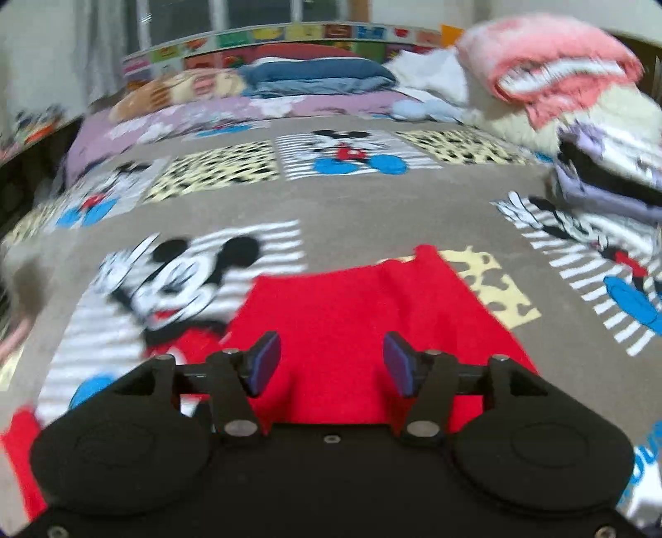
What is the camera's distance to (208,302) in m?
0.281

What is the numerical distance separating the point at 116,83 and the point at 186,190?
1.203m

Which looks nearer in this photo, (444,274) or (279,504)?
(279,504)

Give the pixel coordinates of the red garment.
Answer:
(352, 311)

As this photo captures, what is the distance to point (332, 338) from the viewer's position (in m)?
0.241

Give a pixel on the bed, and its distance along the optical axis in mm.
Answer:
(372, 198), 445 mm

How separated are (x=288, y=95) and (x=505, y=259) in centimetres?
94.7

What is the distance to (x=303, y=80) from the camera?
0.958 m

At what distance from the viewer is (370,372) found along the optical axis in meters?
0.213

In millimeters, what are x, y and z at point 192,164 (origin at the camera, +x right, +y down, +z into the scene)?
(-326, -238, 637)

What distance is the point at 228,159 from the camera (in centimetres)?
64.5

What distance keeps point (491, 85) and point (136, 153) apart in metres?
1.083

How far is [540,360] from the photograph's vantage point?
0.217 meters

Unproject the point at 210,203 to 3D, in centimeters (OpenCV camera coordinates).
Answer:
(-19.5, -10.2, 45.8)

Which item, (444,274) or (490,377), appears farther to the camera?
(444,274)

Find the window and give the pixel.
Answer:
(257, 16)

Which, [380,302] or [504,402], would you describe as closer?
[504,402]

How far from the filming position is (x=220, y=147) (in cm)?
73.0

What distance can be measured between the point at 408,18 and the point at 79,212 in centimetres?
167.5

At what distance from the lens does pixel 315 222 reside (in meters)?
0.393
